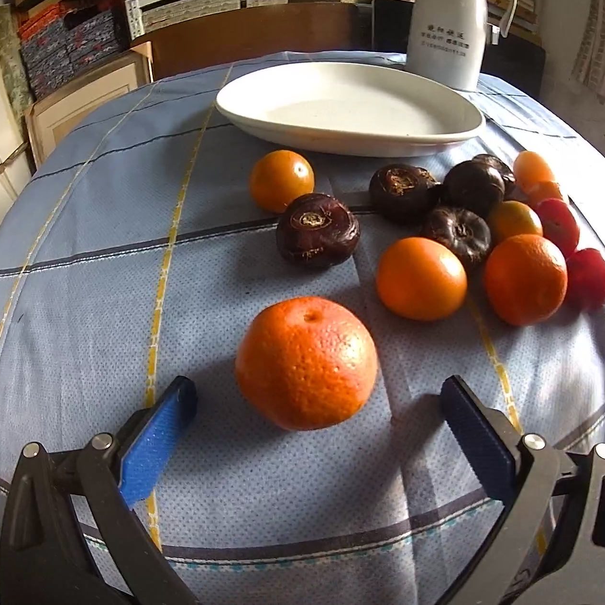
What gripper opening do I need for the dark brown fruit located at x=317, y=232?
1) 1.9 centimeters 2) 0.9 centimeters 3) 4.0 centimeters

3

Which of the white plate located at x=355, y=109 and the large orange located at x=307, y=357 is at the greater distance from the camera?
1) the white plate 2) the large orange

1

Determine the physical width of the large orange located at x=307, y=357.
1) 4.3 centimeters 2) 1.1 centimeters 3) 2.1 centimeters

1

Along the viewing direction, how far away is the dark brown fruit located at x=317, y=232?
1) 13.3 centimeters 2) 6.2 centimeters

1

